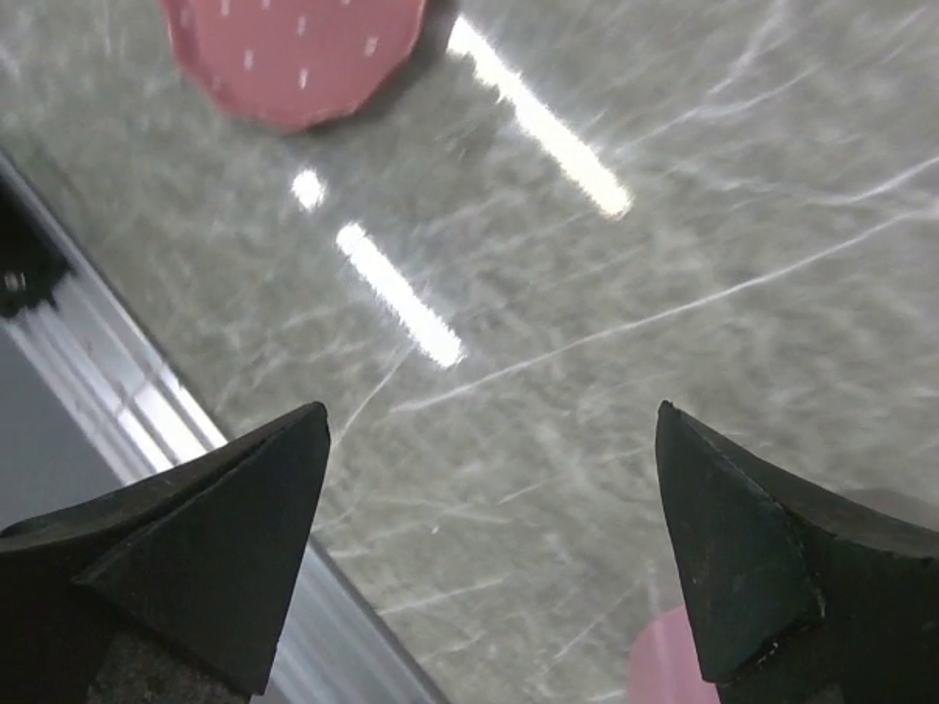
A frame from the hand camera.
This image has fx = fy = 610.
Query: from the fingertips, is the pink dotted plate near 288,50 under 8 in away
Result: No.
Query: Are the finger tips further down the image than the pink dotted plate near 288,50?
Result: Yes.
